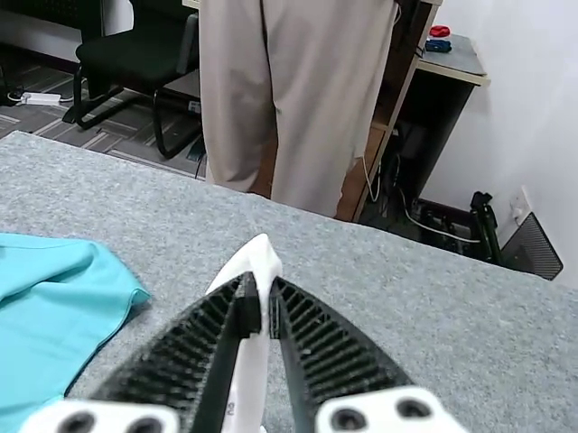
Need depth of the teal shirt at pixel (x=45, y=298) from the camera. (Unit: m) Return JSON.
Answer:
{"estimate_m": 0.402}
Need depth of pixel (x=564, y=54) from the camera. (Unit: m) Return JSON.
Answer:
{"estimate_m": 1.064}
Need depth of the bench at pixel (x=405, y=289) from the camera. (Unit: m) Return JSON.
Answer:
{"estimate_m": 0.484}
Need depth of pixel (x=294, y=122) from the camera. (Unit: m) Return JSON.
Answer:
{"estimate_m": 0.795}
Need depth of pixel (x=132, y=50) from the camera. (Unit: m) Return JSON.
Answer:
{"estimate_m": 1.686}
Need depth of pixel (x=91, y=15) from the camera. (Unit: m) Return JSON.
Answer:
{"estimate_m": 2.017}
